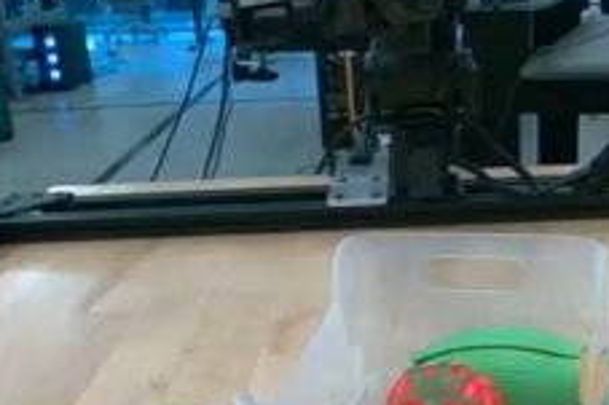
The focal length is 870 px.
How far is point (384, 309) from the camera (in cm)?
46.2
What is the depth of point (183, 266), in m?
0.658
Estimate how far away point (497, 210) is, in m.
0.719
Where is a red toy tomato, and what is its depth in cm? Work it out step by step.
Pixel: (441, 395)
Edges: (387, 394), (500, 394)
Apparent span = 500 - 387 = 113 px
Real span ≈ 4.9 cm
Distance from the camera = focal length * real span / apparent span = 870 * 4.9 / 113 = 37.7 cm
